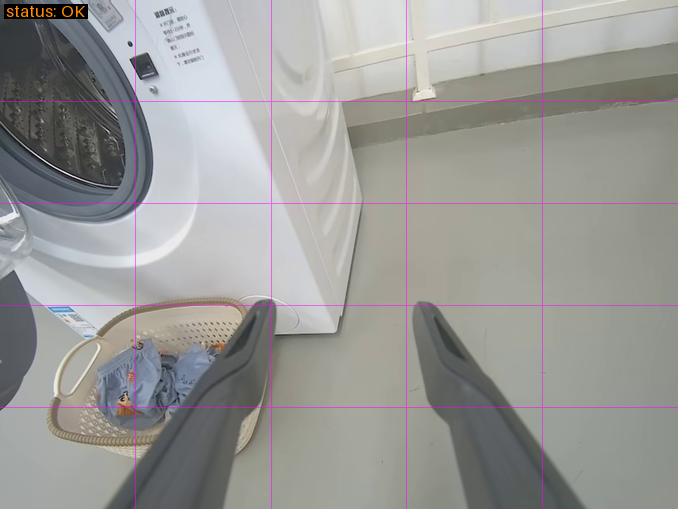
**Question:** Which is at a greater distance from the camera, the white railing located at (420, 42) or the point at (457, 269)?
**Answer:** The white railing located at (420, 42)

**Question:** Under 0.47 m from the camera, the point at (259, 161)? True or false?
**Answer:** True

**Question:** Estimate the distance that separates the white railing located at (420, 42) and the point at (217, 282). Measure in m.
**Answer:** 0.89 m

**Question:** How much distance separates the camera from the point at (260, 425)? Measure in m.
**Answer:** 0.51 m

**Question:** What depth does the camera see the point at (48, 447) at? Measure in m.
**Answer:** 0.57 m

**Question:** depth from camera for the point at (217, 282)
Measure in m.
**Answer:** 0.52 m

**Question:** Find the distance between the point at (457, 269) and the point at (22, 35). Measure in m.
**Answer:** 0.82 m

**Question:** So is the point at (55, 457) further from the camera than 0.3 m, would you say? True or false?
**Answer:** True

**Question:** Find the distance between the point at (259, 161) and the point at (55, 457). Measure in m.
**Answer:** 0.61 m

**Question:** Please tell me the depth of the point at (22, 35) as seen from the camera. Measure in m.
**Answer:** 0.53 m

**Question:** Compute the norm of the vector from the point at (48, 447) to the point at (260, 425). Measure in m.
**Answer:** 0.40 m

